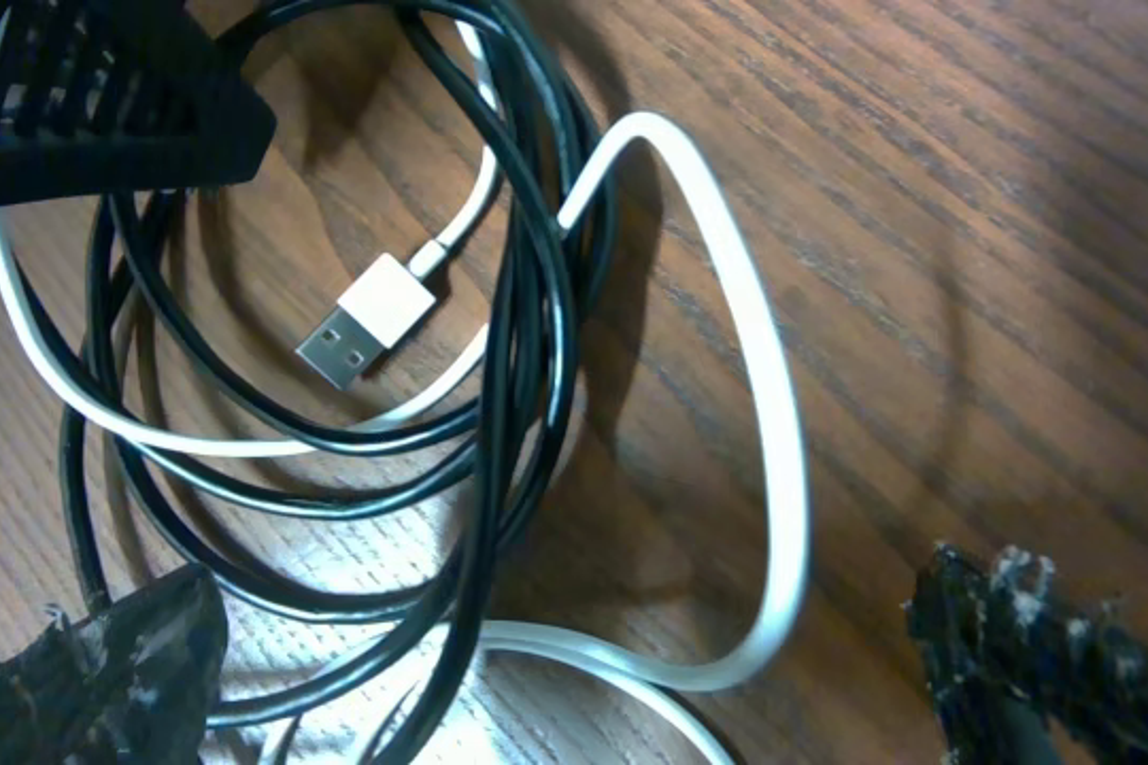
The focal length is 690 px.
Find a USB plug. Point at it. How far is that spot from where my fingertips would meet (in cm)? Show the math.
Where the fingertips would meet: pixel (551, 633), depth ~ 9.5 cm
USB plug: pixel (385, 300), depth ~ 13.8 cm
Forward = object depth - fingertip depth = 13.8 - 9.5 = 4.3 cm
Right of the fingertips ~ -3.3 cm
Down from the fingertips ~ -5.1 cm
Distance = sqrt(forward**2 + right**2 + down**2) = sqrt(4.3**2 + (-3.3)**2 + (-5.1)**2) = 7.4 cm
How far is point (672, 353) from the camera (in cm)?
12.6
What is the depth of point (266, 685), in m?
0.136
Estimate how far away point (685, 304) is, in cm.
12.7
